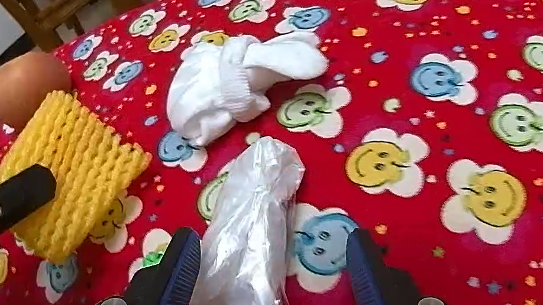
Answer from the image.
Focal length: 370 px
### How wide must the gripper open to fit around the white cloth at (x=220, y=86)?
0.039m.

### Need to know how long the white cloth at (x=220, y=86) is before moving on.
0.087m.

